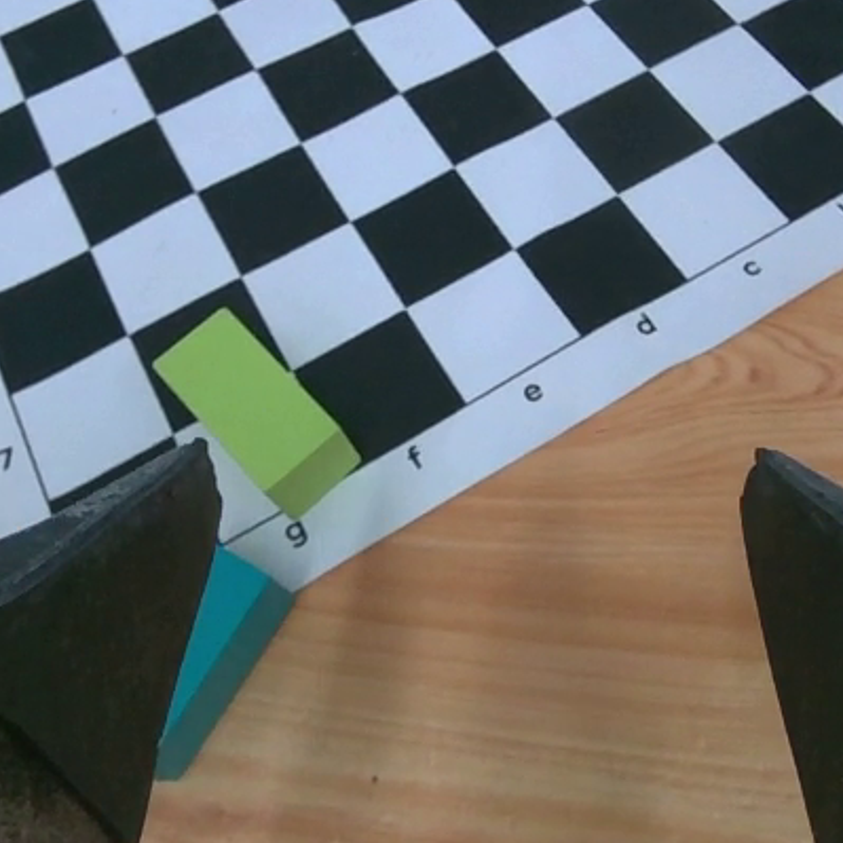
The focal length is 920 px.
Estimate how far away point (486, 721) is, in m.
0.213
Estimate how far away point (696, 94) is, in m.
0.295
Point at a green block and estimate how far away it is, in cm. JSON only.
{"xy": [265, 417], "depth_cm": 22.6}
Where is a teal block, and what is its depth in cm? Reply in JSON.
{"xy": [246, 605], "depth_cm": 20.5}
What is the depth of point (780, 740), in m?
0.207
